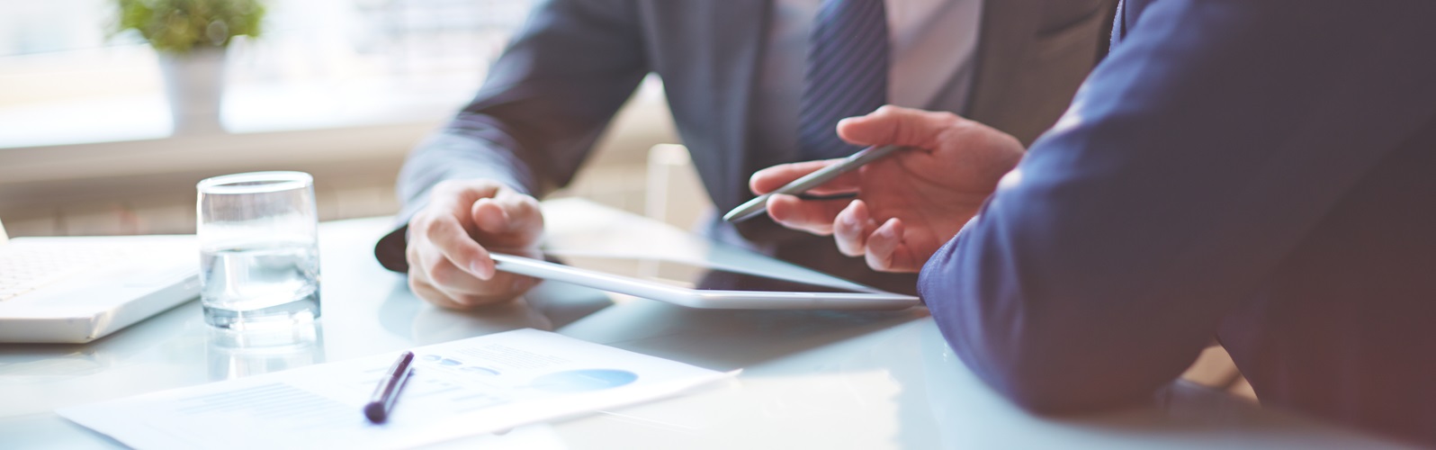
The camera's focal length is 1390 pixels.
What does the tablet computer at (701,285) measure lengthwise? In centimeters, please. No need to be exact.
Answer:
Best guess, 23 centimeters.
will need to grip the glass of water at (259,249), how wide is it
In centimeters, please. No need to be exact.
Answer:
My estimate is 6 centimeters.
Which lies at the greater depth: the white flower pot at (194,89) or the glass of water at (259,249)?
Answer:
The white flower pot, I'd say.
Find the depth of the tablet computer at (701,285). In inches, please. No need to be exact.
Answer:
Its depth is about 30 inches.
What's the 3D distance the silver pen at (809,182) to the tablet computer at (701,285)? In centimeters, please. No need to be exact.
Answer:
They're about 11 centimeters apart.
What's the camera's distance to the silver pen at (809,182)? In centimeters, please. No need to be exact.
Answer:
82 centimeters.
